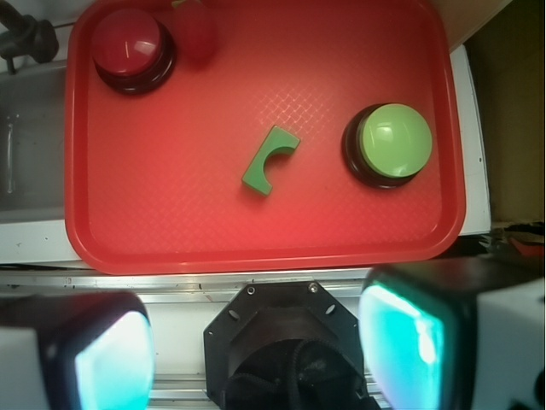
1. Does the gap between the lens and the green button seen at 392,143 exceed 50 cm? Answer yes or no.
No
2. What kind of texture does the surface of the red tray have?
The red tray has a fine, raised crisscross texture.
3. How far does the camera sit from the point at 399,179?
That's 26.7 cm.
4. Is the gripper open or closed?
The gripper is open, with a wide gap between its two fingers.
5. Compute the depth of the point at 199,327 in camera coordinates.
27.0 cm, roughly.
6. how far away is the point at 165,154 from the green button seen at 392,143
Roughly 21.7 cm in a straight line.
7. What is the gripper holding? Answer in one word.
Nothing
